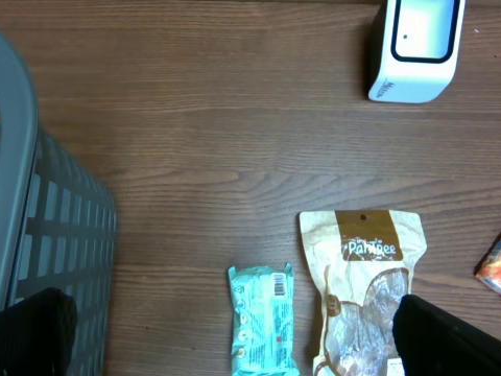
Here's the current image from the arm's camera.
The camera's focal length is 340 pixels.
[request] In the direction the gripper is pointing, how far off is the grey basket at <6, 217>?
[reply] The grey basket at <6, 217> is 4.1 cm ahead.
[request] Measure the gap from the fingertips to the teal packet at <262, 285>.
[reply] My estimate: 31.2 cm.
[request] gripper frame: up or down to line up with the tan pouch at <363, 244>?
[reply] Go down.
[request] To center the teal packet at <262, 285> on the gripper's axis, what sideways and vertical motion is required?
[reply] Move 3.5 cm right and 20.2 cm down.
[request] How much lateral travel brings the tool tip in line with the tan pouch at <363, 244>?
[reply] 15.2 cm right, roughly.
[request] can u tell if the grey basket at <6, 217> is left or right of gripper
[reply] Should be left.
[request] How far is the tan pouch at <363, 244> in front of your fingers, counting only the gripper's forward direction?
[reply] 25.3 cm more.
